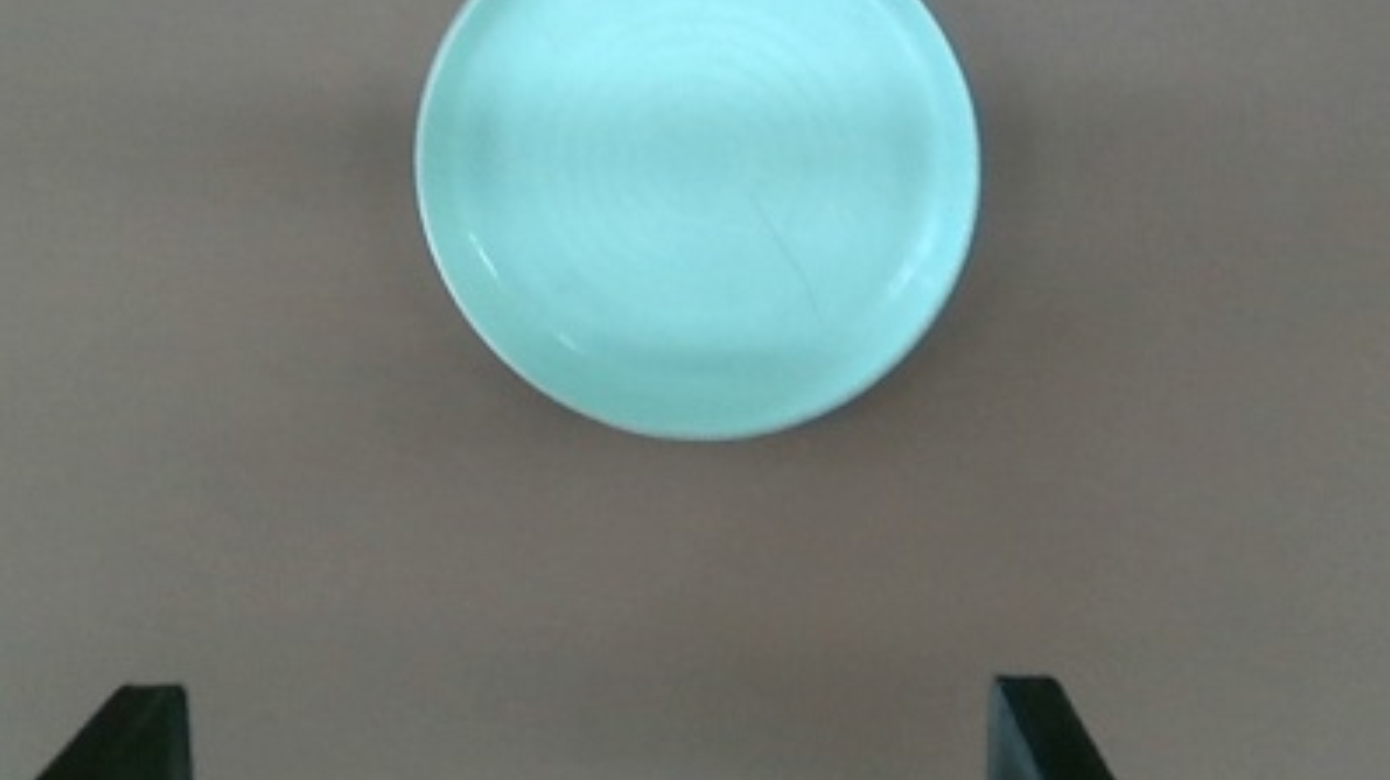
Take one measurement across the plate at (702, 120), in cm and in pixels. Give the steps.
Actual span ~ 18.5 cm
Opposite edges: (418, 166), (978, 166)
Span in pixels = 978 - 418 = 560 px
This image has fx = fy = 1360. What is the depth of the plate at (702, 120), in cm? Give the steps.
Distance = focal length * actual span / span in pixels = 1360 * 18.5 / 560 = 44.9 cm
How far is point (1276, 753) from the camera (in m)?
0.503
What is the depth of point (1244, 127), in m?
0.445
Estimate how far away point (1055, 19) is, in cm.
43.9
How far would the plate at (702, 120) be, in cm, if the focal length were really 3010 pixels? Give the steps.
Distance = focal length * actual span / span in pixels = 3010 * 18.5 / 560 = 99.4 cm
